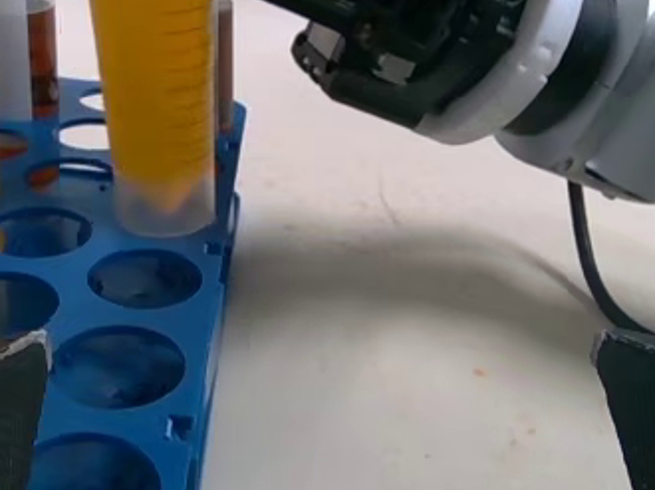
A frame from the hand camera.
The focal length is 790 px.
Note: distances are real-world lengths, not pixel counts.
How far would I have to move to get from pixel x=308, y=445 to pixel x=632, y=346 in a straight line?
Around 12.6 centimetres
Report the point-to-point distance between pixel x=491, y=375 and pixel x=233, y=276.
Around 9.4 centimetres
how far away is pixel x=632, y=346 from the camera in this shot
Around 9.7 centimetres
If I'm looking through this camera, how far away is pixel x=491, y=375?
Around 24.7 centimetres
